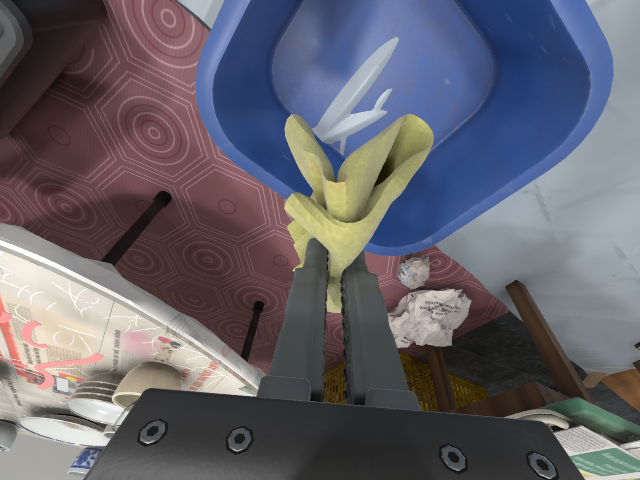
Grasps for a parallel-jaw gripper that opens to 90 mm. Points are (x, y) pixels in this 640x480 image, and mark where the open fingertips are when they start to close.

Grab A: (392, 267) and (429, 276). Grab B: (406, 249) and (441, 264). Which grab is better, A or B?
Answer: A

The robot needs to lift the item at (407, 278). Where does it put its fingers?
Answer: [[394, 274], [433, 266]]

